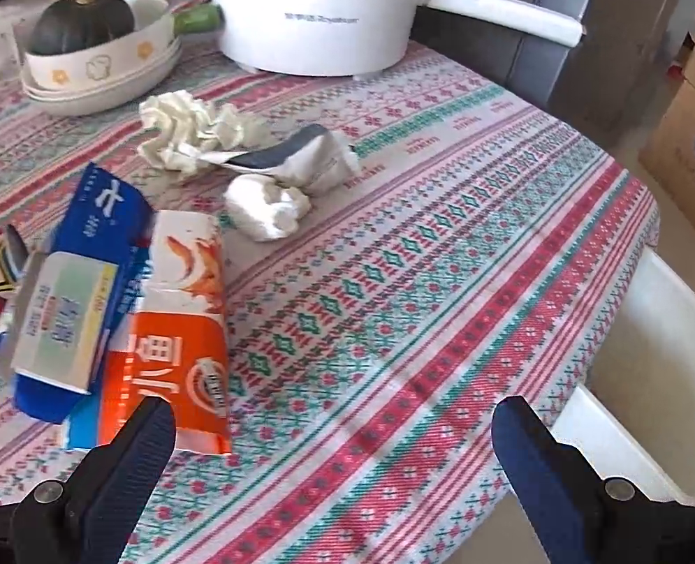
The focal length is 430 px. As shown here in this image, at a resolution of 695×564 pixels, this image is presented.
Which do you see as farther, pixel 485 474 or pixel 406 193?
pixel 406 193

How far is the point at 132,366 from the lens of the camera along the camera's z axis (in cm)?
16.4

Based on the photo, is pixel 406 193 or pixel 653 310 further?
pixel 653 310

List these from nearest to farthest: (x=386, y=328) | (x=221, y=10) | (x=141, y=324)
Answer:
1. (x=141, y=324)
2. (x=386, y=328)
3. (x=221, y=10)

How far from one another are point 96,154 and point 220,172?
120mm

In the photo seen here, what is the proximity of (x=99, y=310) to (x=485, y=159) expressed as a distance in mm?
324

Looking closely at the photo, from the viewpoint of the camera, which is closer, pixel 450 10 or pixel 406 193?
pixel 406 193

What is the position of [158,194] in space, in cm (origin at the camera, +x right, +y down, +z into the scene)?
(-13.7, -6.4, 28.8)

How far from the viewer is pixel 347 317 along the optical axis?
248mm

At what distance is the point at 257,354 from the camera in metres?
0.230

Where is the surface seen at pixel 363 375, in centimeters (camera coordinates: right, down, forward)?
(0.9, 5.0, 22.9)

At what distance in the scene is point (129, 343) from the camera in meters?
0.171

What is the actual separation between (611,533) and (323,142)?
24.3 centimetres

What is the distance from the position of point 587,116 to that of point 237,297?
2.589ft

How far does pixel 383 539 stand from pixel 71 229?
0.740 feet

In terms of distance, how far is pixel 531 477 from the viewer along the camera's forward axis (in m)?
0.083

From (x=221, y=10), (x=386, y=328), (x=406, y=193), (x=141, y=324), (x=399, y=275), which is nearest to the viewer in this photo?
(x=141, y=324)

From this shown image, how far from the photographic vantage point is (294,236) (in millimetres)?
279

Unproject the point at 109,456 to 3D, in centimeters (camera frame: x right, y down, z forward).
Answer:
(-5.1, 3.8, 7.7)

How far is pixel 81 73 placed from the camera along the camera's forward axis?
287 millimetres

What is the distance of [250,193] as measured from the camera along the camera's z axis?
251mm

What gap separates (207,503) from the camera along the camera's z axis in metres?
0.179

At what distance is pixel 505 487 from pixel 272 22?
0.407 m
